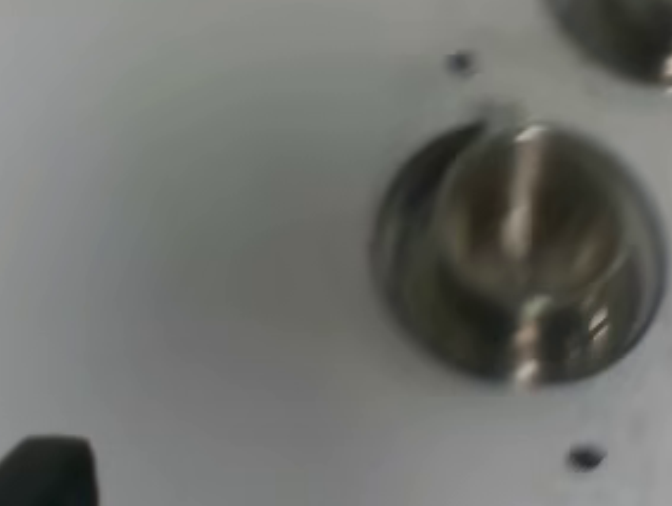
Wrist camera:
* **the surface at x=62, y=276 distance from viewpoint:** 0.465 m.
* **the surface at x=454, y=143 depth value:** 0.478 m.
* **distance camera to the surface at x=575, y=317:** 0.452 m.
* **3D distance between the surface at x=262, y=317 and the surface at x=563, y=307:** 0.095 m.
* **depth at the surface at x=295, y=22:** 0.502 m.
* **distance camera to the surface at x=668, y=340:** 0.460 m.
